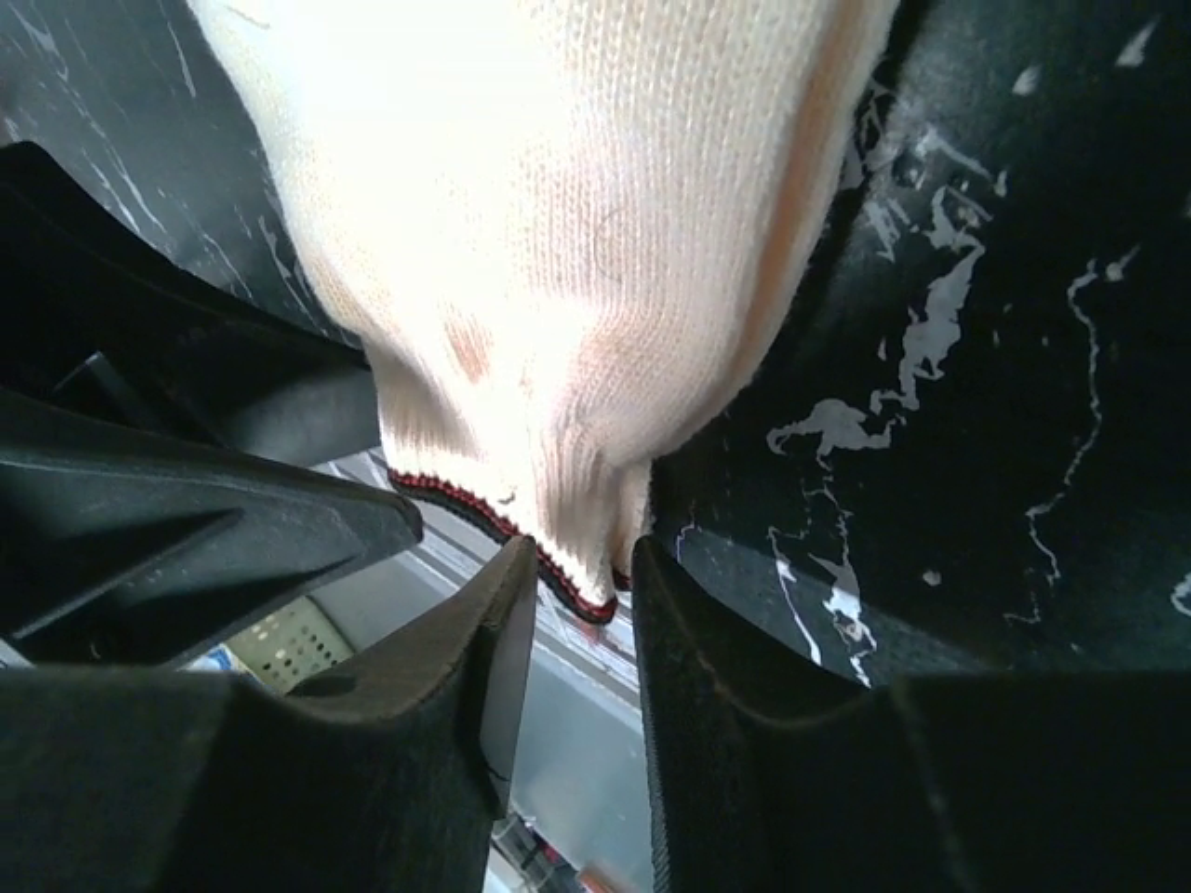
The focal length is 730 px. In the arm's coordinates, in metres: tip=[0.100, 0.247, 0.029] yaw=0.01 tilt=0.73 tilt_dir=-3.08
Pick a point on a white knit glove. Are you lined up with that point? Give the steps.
White knit glove: at (555, 203)
Spot straight below the gripper: (584, 550)
Error right in the picture ≈ -0.004 m
Error up in the picture ≈ 0.078 m
Picture right, in the arm's axes = (cos(yaw), sin(yaw)) = (cos(0.01), sin(0.01)) = (1.000, 0.010)
Picture up, in the arm's axes = (-sin(yaw), cos(yaw)) = (-0.010, 1.000)
Move = error right * picture right + error up * picture up = -0.004 * (1.000, 0.010) + 0.078 * (-0.010, 1.000) = (-0.005, 0.078) m
New position = tip + move = (0.100, 0.247) + (-0.005, 0.078) = (0.095, 0.325) m
Distance to move = sqrt((-0.005)^2 + 0.078^2) = 0.078 m
Lined up (within 0.02 m)? 0.078 >= 0.02, so no
